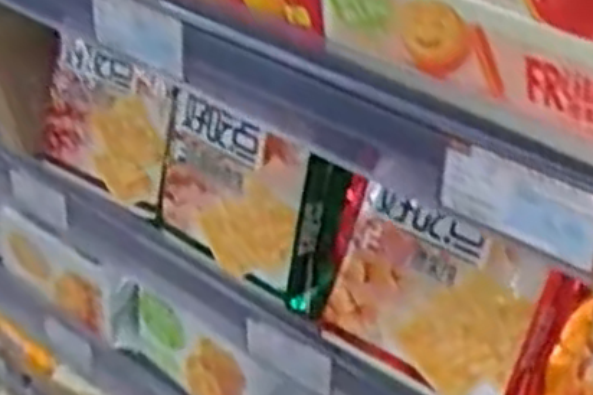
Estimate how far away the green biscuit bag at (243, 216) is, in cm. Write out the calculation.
Edges: (178, 89), (315, 316)
Actual size ≈ 17.0 cm
Size in the image = √((315 − 178)² + (316 − 89)²) = 265 px
Focal length ≈ 960 px
Distance from the camera = focal length × actual size ÷ size in the image = 960 × 17.0 ÷ 265 = 61.6 cm
